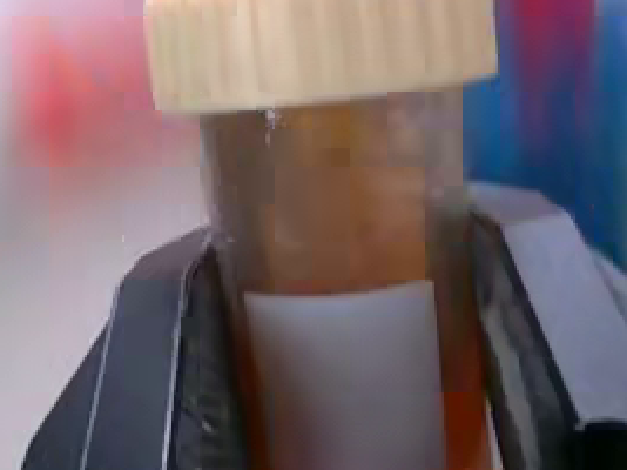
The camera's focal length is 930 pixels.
### Find a cream cap. Give the pixel, then the depth in m. Don't guess: give 'null' if it isn't shown.
(322, 36), 0.08 m

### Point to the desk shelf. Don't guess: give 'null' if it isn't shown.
null

